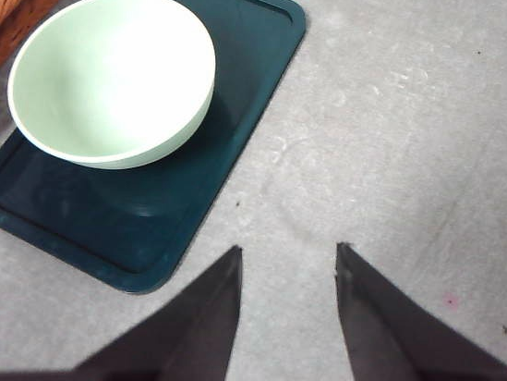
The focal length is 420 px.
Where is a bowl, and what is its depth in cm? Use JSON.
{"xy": [110, 89], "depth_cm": 32.8}
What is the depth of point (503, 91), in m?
0.340
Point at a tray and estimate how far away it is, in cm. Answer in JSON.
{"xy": [123, 226], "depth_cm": 29.6}
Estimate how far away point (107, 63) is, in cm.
32.6
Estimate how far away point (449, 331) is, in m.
0.078
